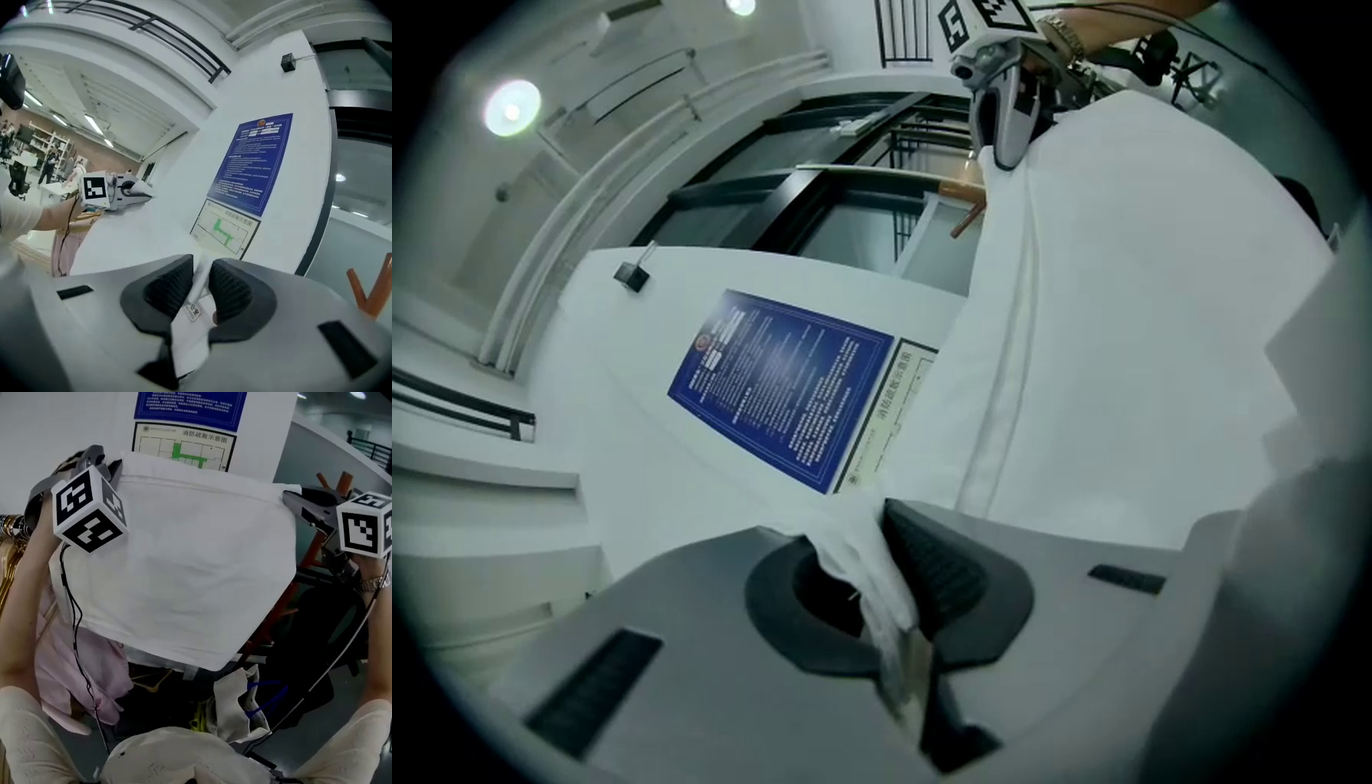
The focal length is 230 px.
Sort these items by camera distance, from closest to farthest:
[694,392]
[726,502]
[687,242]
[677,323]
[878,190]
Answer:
[726,502] < [694,392] < [677,323] < [878,190] < [687,242]

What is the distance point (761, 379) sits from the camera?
1.392 ft

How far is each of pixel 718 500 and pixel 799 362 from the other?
0.320 meters

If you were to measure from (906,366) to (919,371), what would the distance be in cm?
2.6

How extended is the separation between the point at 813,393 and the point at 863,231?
3.476 ft

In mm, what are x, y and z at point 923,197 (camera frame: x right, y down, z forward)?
(236, -1068, 1070)

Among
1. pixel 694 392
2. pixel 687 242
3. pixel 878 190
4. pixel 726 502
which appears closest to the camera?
pixel 726 502

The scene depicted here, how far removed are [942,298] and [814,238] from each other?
102.6 centimetres

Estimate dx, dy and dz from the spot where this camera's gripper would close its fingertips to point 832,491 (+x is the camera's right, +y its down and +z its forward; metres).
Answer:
(-0.088, 0.120, 0.252)

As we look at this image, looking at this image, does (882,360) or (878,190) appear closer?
(882,360)

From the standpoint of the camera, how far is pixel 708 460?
15.71 inches

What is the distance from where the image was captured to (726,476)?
15.23 inches

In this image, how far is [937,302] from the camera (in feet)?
1.450

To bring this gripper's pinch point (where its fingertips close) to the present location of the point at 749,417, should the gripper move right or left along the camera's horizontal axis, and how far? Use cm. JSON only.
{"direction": "left", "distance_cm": 25.8}

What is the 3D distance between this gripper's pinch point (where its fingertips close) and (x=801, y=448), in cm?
31.5

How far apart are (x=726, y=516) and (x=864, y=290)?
533 mm

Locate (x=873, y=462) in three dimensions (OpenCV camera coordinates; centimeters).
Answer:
(-1.1, 12.4, 37.1)

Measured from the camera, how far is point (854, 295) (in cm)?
46.1

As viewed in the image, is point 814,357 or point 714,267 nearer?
point 814,357

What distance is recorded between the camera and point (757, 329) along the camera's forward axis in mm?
457

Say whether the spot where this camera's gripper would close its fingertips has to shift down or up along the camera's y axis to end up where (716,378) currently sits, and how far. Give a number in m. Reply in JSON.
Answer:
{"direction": "up", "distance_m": 0.073}

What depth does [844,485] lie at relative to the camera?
0.364m

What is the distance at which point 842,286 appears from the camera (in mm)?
470

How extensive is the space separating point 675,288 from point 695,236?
1.481 meters

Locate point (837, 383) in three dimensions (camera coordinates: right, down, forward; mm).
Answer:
(-77, -8, 409)

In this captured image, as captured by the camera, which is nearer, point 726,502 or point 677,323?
point 726,502

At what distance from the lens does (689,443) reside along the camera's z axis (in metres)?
0.412
